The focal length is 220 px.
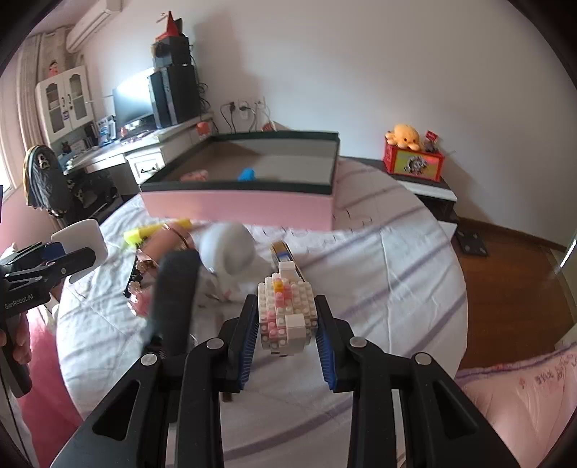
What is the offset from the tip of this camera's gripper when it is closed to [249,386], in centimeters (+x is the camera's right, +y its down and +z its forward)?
(-2.6, 6.1, 0.2)

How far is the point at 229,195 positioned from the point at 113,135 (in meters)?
2.126

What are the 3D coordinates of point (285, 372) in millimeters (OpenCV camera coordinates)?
(1, 88, 138)

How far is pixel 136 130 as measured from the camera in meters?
1.265

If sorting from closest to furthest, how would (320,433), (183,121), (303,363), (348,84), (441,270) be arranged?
(320,433)
(303,363)
(441,270)
(348,84)
(183,121)

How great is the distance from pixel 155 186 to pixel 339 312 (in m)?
0.286

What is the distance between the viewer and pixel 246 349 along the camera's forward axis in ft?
0.256

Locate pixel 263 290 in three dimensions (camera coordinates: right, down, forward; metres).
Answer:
(-0.010, 0.022, 0.111)

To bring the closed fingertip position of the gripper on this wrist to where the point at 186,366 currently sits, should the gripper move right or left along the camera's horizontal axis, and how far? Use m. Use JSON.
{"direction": "left", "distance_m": 0.034}

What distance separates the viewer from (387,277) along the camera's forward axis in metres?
0.193

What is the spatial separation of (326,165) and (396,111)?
104.6 centimetres

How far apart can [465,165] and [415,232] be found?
1420 mm

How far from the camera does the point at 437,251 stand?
21.0cm

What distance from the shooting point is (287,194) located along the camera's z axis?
0.232m

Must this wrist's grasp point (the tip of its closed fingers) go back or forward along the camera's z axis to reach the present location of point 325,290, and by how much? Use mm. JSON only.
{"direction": "forward", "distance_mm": 60}

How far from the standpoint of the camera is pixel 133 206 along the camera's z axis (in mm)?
343

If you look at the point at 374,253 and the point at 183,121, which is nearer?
the point at 374,253

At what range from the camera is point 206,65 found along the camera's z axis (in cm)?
100.6

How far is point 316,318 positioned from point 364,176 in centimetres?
31.9

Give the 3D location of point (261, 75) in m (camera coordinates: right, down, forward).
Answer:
(-0.137, -1.021, 1.027)

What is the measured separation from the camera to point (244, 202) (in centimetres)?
25.3

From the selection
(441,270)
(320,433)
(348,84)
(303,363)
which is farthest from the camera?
(348,84)

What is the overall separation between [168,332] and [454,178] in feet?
5.465

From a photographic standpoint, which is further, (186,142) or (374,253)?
(186,142)

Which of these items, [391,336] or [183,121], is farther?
[183,121]

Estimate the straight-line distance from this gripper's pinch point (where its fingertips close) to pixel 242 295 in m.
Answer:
0.067

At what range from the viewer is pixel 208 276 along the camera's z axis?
181 millimetres
